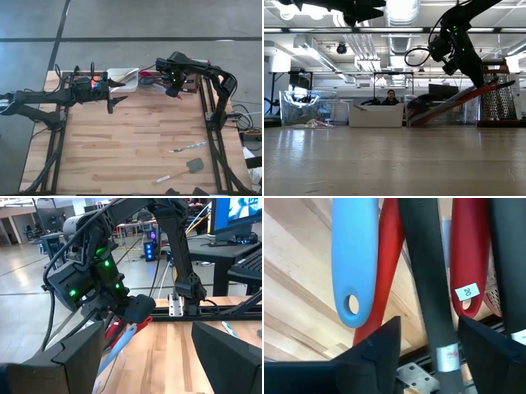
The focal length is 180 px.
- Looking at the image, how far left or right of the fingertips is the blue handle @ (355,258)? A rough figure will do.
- 4cm to the left.
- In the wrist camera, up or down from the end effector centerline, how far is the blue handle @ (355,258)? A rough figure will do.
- 4cm up.
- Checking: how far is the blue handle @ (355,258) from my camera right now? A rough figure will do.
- Around 9cm.
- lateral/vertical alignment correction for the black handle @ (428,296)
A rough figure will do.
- 0cm to the left; 2cm up.
